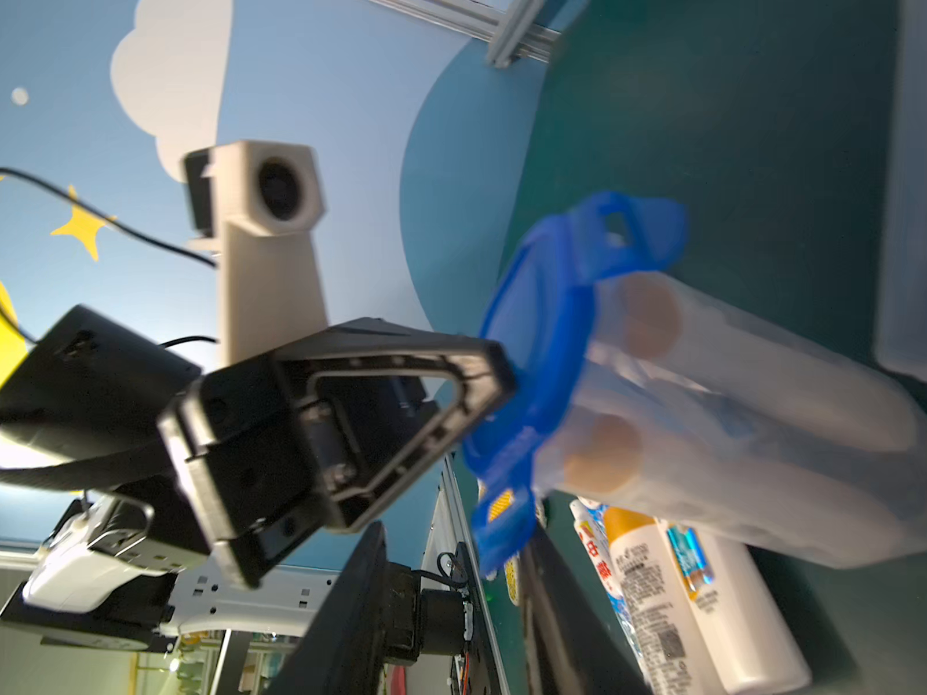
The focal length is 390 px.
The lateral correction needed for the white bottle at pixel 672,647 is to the right.
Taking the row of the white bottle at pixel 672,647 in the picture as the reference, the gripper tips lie above it.
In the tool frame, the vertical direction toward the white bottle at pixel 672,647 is down.
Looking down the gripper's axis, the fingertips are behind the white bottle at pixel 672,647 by 4 cm.
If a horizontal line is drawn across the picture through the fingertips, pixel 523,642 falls below it.
